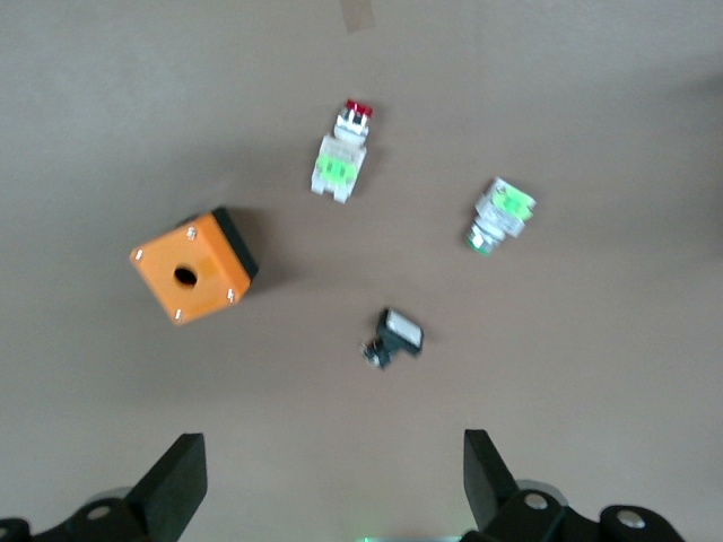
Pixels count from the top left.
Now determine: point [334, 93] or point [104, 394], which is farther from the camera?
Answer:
point [104, 394]
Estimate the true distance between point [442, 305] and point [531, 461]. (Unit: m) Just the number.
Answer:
0.249
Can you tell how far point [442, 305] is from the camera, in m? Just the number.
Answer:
0.453
